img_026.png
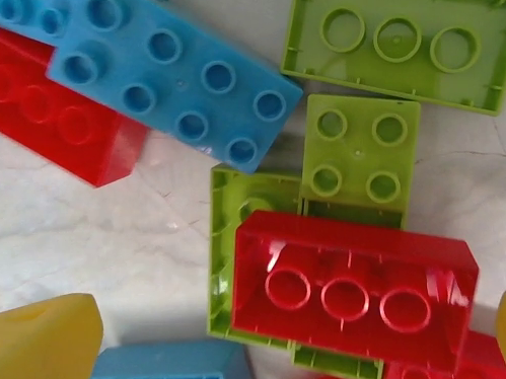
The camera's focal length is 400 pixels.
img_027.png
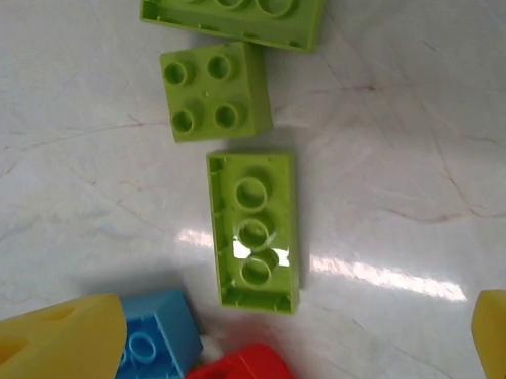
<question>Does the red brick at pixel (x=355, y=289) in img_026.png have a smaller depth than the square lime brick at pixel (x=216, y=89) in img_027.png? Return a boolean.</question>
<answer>True</answer>
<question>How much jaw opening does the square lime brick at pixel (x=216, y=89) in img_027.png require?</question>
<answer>3.6 cm</answer>
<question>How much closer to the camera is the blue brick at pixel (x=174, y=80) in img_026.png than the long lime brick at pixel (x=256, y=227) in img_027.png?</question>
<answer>4.5 cm</answer>
